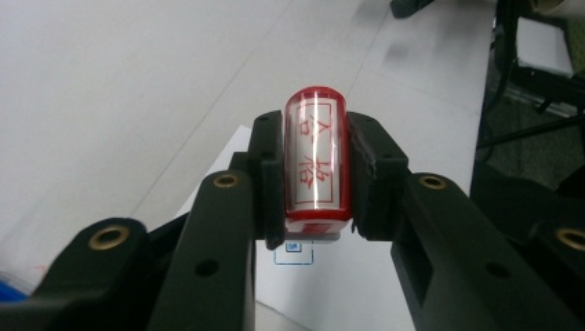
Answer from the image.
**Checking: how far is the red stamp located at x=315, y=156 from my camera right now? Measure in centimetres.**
10.0 centimetres.

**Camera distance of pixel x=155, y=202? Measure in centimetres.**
19.0 centimetres.

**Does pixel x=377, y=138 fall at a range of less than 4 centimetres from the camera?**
No.

